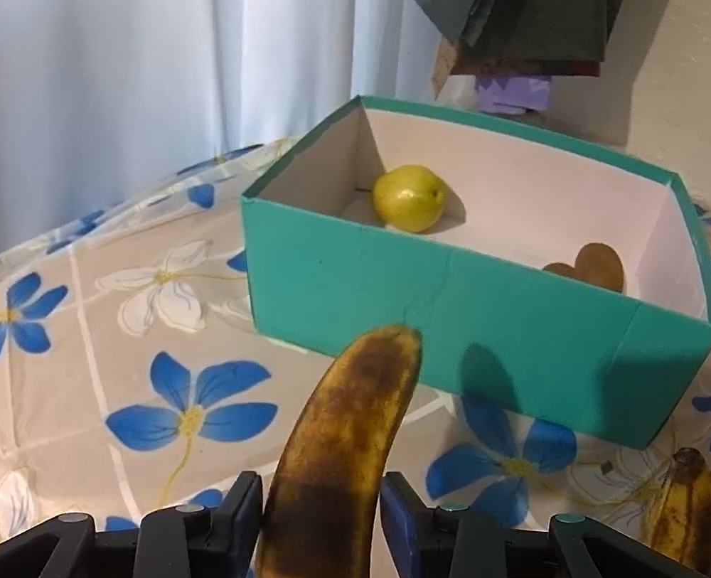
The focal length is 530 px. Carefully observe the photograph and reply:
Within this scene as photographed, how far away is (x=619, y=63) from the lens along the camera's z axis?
0.618 metres

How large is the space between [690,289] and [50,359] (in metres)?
0.458

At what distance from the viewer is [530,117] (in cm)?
73.2

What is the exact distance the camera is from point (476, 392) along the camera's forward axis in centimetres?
33.3

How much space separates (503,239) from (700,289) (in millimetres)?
216

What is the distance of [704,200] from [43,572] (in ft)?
2.477

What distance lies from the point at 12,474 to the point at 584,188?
49.2cm

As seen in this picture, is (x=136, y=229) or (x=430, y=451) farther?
(x=136, y=229)

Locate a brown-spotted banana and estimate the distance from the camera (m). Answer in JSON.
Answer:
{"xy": [342, 446], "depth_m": 0.137}

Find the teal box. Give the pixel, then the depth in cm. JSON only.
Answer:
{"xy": [429, 304], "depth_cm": 30.4}

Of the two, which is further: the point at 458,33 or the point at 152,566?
the point at 458,33

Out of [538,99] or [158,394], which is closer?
[158,394]

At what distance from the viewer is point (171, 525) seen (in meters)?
0.087

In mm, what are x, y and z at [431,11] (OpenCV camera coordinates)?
(87, -305, 524)

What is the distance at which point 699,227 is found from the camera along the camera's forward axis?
0.327m

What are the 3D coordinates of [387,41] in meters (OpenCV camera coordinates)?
(0.047, -0.339, 0.673)

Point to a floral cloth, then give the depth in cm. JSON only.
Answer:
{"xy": [33, 384], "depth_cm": 33.1}

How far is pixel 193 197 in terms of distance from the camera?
503 mm

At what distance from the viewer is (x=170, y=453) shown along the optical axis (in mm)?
299

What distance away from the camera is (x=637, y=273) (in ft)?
1.467
